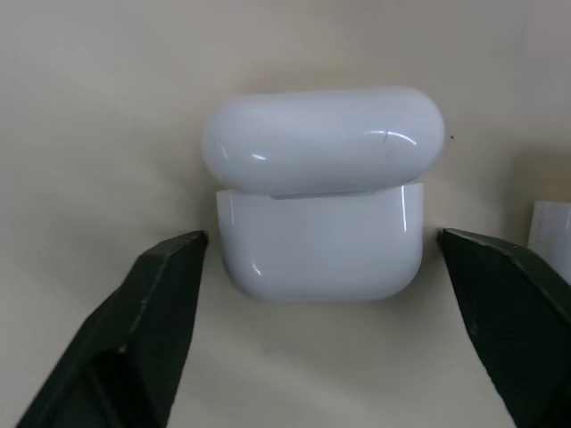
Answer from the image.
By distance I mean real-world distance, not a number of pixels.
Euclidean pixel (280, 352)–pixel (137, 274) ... 5.3 centimeters
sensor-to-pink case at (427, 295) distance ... No pink case in this image
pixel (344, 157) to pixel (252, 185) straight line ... 2.0 centimeters
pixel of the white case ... (321, 201)
